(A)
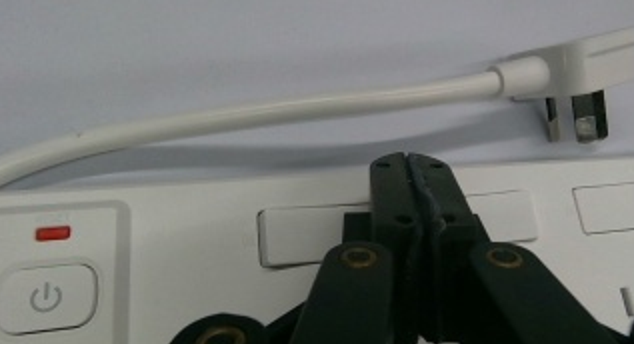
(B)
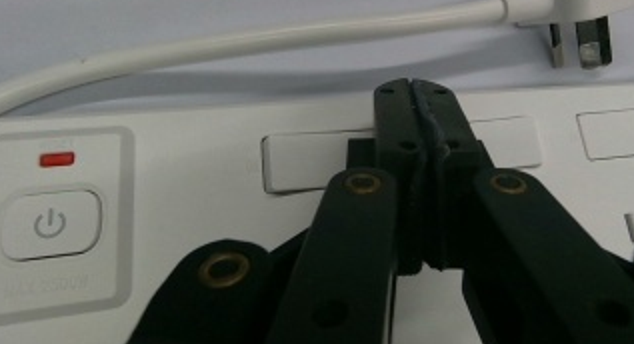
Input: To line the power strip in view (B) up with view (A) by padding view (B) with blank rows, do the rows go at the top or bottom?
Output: top
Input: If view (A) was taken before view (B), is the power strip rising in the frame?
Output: yes
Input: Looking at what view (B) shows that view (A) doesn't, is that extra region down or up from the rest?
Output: down
